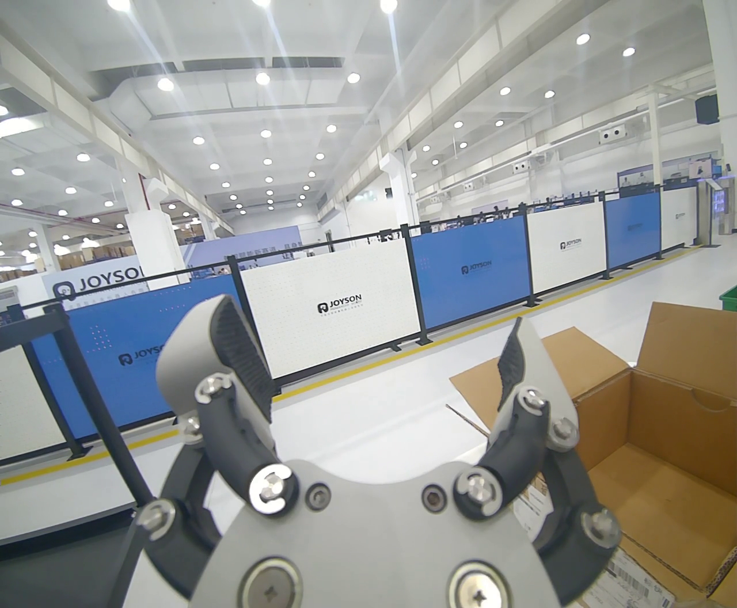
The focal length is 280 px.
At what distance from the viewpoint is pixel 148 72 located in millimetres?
4328

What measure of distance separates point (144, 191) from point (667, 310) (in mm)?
7456

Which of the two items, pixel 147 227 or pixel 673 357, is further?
pixel 147 227

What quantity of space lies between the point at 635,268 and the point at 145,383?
221.18 inches

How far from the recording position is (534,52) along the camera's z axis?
205.24 inches

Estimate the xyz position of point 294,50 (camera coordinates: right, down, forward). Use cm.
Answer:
(-146.8, -450.4, 464.2)

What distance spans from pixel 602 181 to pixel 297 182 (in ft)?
25.626

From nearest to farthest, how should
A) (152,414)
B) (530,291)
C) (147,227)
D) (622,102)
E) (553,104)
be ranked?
(152,414) → (530,291) → (147,227) → (622,102) → (553,104)

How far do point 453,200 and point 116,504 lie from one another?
29.200ft

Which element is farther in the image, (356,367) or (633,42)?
(633,42)

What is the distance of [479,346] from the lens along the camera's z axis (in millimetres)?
2378

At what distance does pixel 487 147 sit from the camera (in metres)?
7.805

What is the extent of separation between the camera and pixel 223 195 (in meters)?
7.272

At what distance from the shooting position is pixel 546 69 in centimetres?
582.9

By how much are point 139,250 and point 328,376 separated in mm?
4600

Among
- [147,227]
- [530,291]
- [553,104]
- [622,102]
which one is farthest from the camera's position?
[553,104]

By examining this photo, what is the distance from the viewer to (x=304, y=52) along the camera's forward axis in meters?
4.699

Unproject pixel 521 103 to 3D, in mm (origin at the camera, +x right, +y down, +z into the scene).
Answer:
(3683, -5132, 6730)

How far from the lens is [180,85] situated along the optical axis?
4.719m

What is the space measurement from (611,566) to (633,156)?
852.2 centimetres

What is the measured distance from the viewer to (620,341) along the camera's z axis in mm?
2001

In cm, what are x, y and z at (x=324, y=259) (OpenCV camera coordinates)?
(-43.5, -37.5, 232.5)

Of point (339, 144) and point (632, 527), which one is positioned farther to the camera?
point (339, 144)
